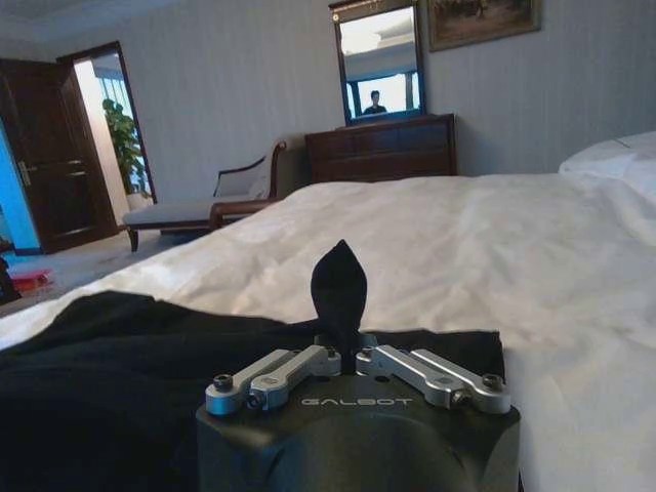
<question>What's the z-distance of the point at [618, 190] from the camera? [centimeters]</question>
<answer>Approximately 86.9cm</answer>
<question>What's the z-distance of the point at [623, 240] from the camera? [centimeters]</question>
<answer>Approximately 59.7cm</answer>
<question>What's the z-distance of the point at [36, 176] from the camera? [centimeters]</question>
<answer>Approximately 417.2cm</answer>
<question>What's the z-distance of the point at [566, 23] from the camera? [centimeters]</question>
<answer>Approximately 284.5cm</answer>
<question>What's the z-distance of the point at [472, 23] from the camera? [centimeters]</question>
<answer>Approximately 303.0cm</answer>
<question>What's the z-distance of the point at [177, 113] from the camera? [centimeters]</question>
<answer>Approximately 413.7cm</answer>
